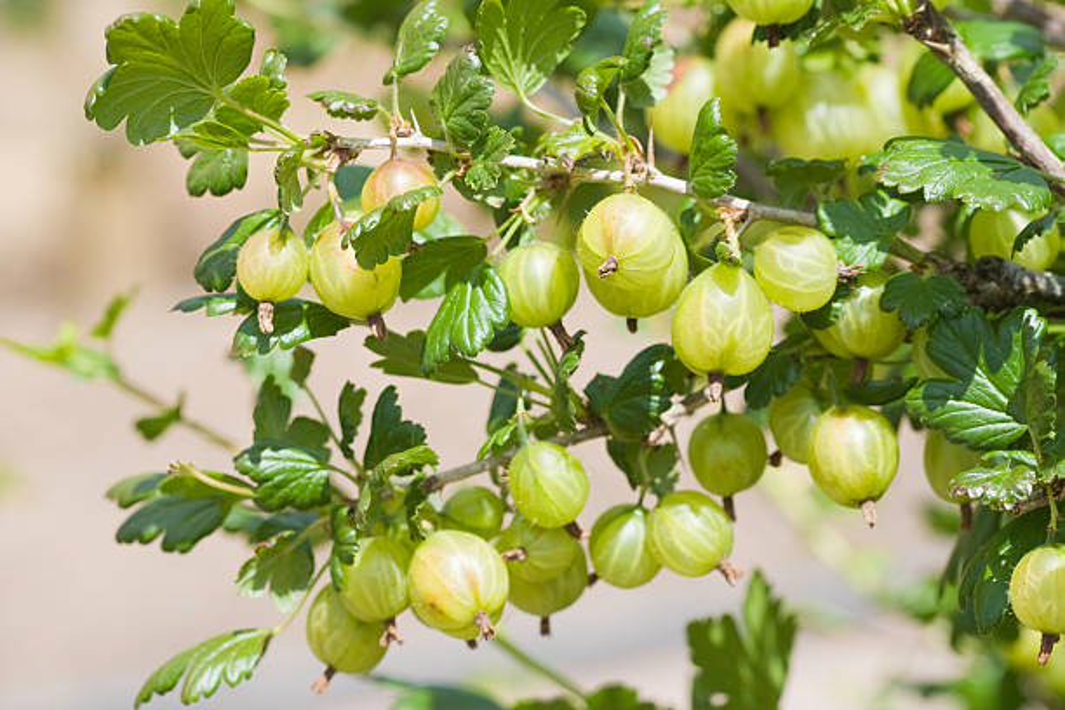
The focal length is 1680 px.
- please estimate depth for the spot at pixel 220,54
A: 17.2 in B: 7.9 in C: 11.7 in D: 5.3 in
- C
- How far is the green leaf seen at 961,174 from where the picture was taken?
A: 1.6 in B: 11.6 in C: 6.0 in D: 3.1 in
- B
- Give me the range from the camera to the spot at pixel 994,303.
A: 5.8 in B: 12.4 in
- B
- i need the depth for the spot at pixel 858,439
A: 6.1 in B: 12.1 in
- B
